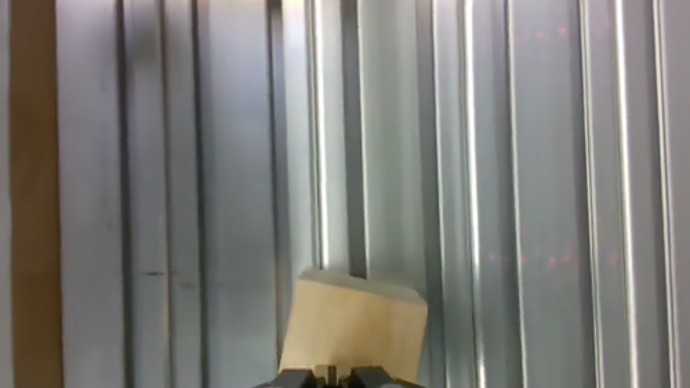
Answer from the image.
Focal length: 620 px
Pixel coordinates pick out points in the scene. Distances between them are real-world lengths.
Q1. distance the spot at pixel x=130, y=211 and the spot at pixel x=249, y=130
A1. Looks like 76 mm.

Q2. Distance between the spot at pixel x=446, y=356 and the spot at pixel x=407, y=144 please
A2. Somewhere around 113 mm.

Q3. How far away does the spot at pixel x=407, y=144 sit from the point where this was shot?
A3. It's 330 mm away.

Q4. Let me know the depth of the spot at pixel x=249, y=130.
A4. It's about 330 mm away.

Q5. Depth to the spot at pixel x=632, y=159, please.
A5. Roughly 329 mm.

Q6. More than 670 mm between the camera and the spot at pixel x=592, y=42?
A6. No

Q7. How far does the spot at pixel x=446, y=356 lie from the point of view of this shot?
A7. About 325 mm.

